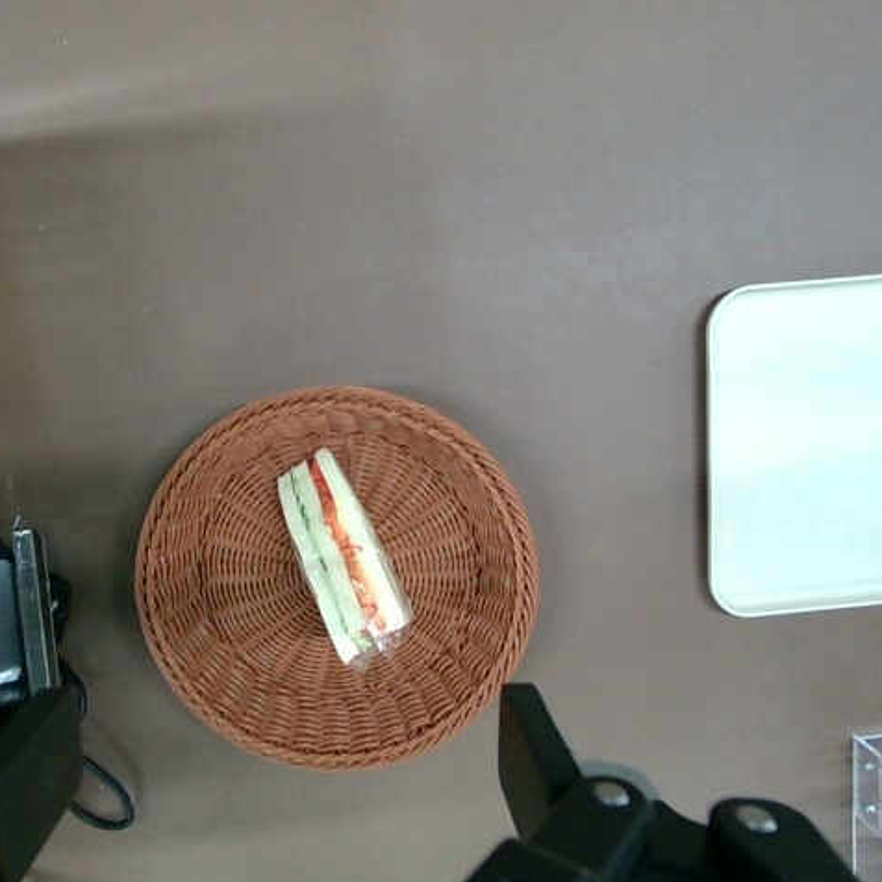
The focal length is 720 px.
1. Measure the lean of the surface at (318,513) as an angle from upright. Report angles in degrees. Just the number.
44
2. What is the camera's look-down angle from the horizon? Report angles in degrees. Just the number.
80
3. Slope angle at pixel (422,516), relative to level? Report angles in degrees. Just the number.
3
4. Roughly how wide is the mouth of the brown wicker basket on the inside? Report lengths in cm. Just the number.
27.6
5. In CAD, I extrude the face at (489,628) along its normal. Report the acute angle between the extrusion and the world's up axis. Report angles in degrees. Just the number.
59
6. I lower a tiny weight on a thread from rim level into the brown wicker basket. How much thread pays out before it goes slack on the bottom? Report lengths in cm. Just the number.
4.5
